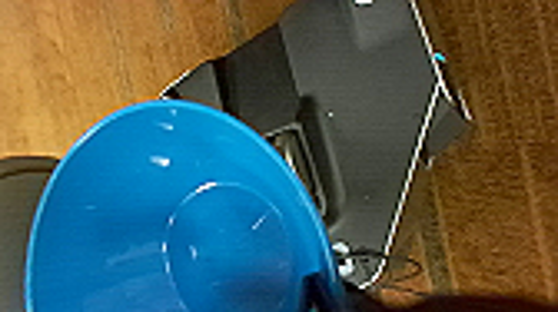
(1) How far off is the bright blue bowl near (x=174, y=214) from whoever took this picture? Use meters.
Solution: 0.200 meters
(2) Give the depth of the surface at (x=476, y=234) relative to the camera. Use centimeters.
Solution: 69.9 centimeters
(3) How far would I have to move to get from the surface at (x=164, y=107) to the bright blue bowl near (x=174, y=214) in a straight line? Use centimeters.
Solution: 8.5 centimeters
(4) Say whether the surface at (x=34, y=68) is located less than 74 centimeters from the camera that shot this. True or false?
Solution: false
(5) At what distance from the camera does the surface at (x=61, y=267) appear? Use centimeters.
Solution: 16.2 centimeters
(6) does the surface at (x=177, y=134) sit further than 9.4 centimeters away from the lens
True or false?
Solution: true
